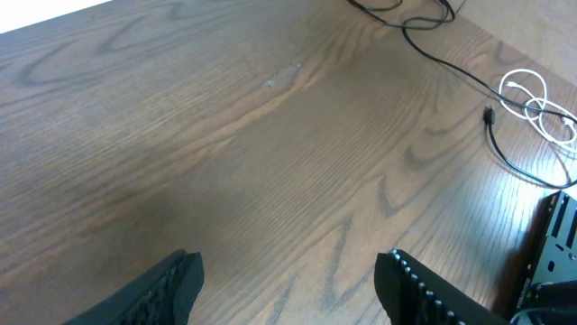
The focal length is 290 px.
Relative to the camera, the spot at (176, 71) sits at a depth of 439 millimetres.
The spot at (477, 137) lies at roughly 486 millimetres from the camera.
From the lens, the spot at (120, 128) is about 373 millimetres away.
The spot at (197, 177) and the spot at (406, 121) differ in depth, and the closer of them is the spot at (197, 177).
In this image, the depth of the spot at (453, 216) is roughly 398 millimetres.
